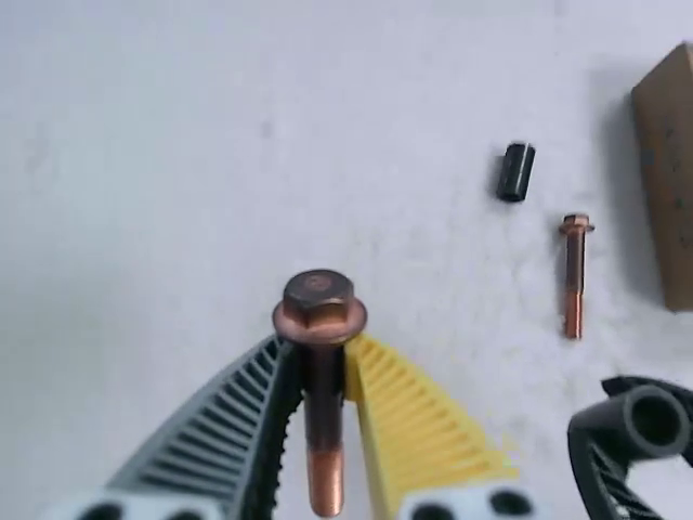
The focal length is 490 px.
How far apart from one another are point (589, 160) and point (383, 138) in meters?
0.133

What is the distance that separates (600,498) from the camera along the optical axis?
0.134 metres

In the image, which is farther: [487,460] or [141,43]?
[141,43]

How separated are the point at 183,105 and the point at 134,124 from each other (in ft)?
0.116

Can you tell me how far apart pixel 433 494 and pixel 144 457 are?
2.00 inches

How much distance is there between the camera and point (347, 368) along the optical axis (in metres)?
0.121

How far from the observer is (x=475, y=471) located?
8.7cm

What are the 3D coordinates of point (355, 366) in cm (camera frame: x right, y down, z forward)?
(0.2, 2.5, 11.6)

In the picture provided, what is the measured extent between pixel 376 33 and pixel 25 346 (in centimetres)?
30.7

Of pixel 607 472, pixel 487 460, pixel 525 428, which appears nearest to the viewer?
pixel 487 460

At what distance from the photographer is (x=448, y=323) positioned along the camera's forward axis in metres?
0.290

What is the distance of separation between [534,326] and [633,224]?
9.5 centimetres

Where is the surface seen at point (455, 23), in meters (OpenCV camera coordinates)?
(0.074, -0.167, 0.343)

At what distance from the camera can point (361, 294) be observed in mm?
295

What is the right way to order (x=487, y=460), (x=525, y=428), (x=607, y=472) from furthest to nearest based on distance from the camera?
1. (x=525, y=428)
2. (x=607, y=472)
3. (x=487, y=460)

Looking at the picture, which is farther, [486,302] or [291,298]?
[486,302]

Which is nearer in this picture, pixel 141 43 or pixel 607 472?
pixel 607 472

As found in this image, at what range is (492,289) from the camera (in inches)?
11.60

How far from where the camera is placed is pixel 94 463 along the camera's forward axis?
27.7 centimetres

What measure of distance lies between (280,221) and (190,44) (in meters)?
0.155

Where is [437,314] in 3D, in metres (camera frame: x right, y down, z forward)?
(0.053, 0.031, 0.291)

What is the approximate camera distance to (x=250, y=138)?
12.84 inches

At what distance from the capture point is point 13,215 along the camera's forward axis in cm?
32.3
